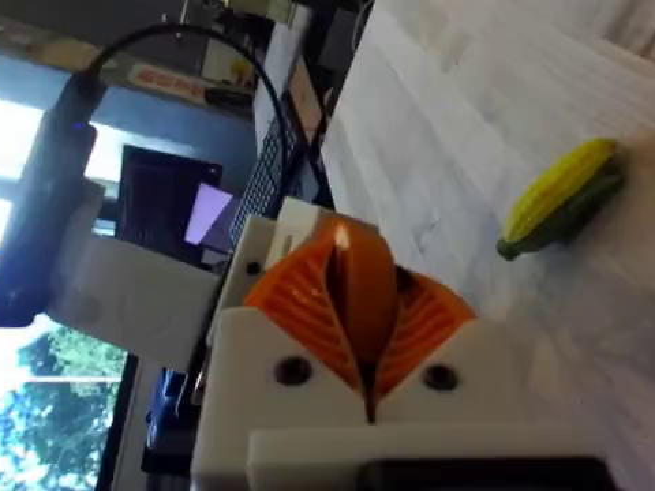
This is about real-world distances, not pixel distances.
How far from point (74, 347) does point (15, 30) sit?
221.6cm

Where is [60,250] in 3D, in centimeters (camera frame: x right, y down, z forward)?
(-15.0, 0.3, 29.2)

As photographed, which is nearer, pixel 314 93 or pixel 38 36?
pixel 314 93

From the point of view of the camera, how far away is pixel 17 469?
3517mm

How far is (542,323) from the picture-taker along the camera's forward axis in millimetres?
305

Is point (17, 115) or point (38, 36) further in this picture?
point (17, 115)

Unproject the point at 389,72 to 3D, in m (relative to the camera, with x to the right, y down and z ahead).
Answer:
(0.082, -0.227, 0.648)

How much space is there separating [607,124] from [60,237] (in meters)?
0.321

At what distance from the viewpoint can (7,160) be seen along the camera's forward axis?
3.614 metres

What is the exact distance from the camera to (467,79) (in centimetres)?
44.9

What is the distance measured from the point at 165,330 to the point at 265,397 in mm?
167

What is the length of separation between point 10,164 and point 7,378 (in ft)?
4.936

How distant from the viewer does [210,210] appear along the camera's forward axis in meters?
2.057

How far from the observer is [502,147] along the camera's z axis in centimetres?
37.8

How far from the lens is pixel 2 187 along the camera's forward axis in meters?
3.675

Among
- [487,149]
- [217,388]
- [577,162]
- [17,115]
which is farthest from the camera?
[17,115]

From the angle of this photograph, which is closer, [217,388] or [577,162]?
[217,388]

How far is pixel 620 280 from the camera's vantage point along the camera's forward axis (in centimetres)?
25.6

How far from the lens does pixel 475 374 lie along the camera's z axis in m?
0.139

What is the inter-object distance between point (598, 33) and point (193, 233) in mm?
1981

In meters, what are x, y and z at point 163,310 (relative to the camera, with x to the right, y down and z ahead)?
(-0.091, 0.036, 0.284)

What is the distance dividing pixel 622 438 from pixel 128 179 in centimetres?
189.0

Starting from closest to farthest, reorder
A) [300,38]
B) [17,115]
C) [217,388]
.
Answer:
[217,388]
[300,38]
[17,115]
